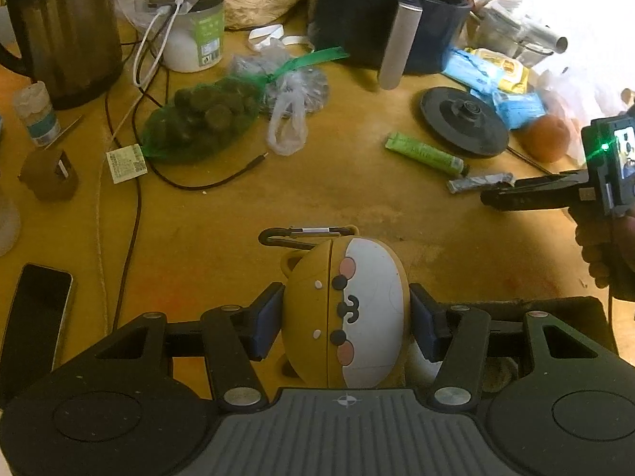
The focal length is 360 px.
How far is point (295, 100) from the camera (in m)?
0.438
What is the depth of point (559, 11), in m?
0.775
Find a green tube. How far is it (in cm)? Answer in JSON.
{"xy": [398, 142], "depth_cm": 44.6}
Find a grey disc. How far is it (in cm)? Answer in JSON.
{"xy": [467, 123], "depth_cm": 49.0}
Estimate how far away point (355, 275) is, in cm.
12.9
